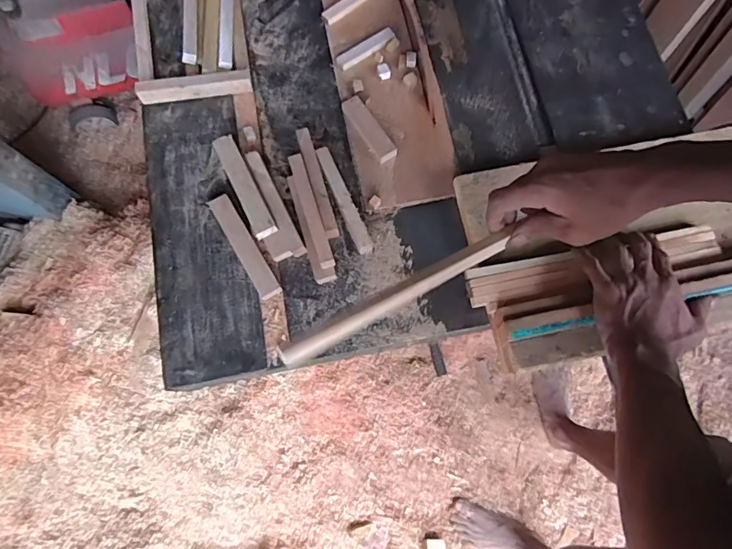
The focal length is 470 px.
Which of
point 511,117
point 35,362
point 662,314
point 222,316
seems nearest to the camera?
point 662,314

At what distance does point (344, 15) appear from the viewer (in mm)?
670

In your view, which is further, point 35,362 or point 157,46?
point 35,362

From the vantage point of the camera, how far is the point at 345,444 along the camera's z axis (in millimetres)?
1078

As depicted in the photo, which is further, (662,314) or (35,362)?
(35,362)

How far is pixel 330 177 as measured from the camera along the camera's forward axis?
57.9 cm

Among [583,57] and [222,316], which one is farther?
[583,57]

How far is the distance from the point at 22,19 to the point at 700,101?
1.754m

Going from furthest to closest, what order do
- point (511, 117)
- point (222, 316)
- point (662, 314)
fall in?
point (511, 117) → point (222, 316) → point (662, 314)

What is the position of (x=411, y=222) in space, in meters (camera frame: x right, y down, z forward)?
(0.057, -0.065, 0.583)

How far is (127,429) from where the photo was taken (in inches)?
40.37

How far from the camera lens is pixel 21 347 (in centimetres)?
102.3

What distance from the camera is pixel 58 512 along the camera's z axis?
1034 millimetres

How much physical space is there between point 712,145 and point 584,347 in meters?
0.230

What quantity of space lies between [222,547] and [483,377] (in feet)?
2.250

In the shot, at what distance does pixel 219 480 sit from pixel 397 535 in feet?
1.367

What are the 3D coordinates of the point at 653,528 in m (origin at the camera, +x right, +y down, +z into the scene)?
(0.159, 0.141, 0.253)

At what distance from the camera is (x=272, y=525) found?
1.040 meters

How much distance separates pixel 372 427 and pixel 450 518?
0.285m

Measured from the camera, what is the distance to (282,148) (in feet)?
2.024

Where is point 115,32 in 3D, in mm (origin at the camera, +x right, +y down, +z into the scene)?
(-616, -599, 1214)

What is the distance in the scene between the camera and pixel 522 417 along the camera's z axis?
1.142 metres

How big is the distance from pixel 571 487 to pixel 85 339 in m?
1.146
